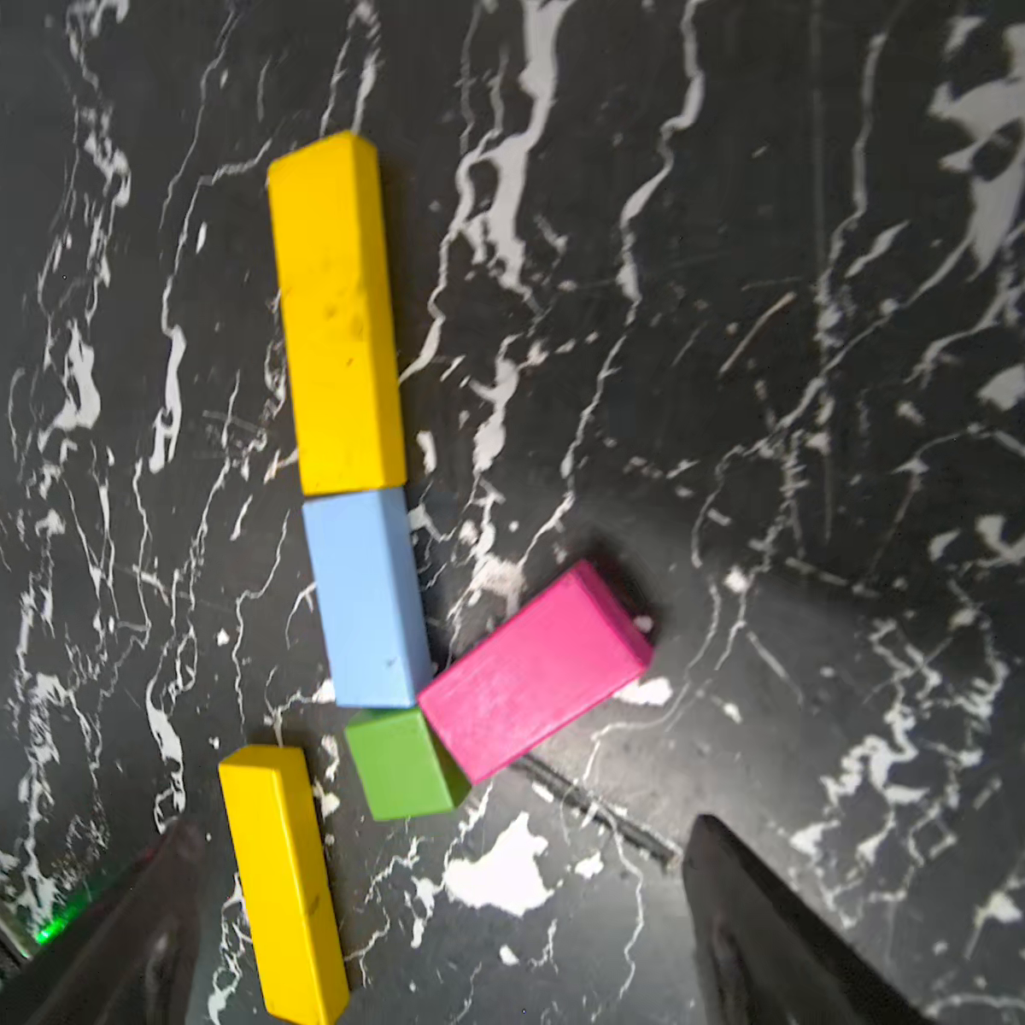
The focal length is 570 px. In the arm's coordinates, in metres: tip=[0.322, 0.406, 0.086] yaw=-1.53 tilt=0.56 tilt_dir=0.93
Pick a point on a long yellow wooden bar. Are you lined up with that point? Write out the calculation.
Long yellow wooden bar: at (334, 310)
Where the gripper would land: (550, 708)
Offset right in the image: about -0.064 m
Offset up in the image: about 0.096 m
Image right, in the arm's axes = (cos(yaw), sin(yaw)) = (cos(-1.53), sin(-1.53)) = (0.041, -0.999)
Image up, in the arm's axes = (-sin(yaw), cos(yaw)) = (0.999, 0.041)
Move = offset right * image right + offset up * image up = -0.064 * (0.041, -0.999) + 0.096 * (0.999, 0.041) = (0.093, 0.068) m
Target = tip + move = (0.322, 0.406) + (0.093, 0.068) = (0.415, 0.474) m
Distance to move = sqrt(0.093^2 + 0.068^2) = 0.115 m
Lined up (within 0.02 m)? 0.115 >= 0.02, so no
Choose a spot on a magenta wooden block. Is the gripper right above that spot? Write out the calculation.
Magenta wooden block: at (534, 669)
Where the gripper would land: (550, 708)
Offset right in the image: about -0.005 m
Offset up in the image: about 0.009 m
Image right, in the arm's axes = (cos(yaw), sin(yaw)) = (cos(-1.53), sin(-1.53)) = (0.041, -0.999)
Image up, in the arm's axes = (-sin(yaw), cos(yaw)) = (0.999, 0.041)
Move = offset right * image right + offset up * image up = -0.005 * (0.041, -0.999) + 0.009 * (0.999, 0.041) = (0.009, 0.005) m
Target = tip + move = (0.322, 0.406) + (0.009, 0.005) = (0.331, 0.411) m
Distance to move = sqrt(0.009^2 + 0.005^2) = 0.010 m
Lined up (within 0.02 m)? 0.010 < 0.02, so yes
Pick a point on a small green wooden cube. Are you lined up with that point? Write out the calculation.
Small green wooden cube: at (401, 764)
Where the gripper would land: (550, 708)
Offset right in the image: about -0.044 m
Offset up in the image: about -0.025 m
Image right, in the arm's axes = (cos(yaw), sin(yaw)) = (cos(-1.53), sin(-1.53)) = (0.041, -0.999)
Image up, in the arm's axes = (-sin(yaw), cos(yaw)) = (0.999, 0.041)
Move = offset right * image right + offset up * image up = -0.044 * (0.041, -0.999) + (-0.025) * (0.999, 0.041) = (-0.027, 0.043) m
Target = tip + move = (0.322, 0.406) + (-0.027, 0.043) = (0.295, 0.449) m
Distance to move = sqrt((-0.027)^2 + 0.043^2) = 0.051 m
Lined up (within 0.02 m)? 0.051 >= 0.02, so no
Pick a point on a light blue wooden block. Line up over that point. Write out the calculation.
Light blue wooden block: at (366, 602)
Where the gripper would land: (550, 708)
Offset right in the image: about -0.055 m
Offset up in the image: about 0.019 m
Image right, in the arm's axes = (cos(yaw), sin(yaw)) = (cos(-1.53), sin(-1.53)) = (0.041, -0.999)
Image up, in the arm's axes = (-sin(yaw), cos(yaw)) = (0.999, 0.041)
Move = offset right * image right + offset up * image up = -0.055 * (0.041, -0.999) + 0.019 * (0.999, 0.041) = (0.017, 0.056) m
Target = tip + move = (0.322, 0.406) + (0.017, 0.056) = (0.339, 0.462) m
Distance to move = sqrt(0.017^2 + 0.056^2) = 0.059 m
Already lined up (within 0.02 m)? 0.059 >= 0.02, so no
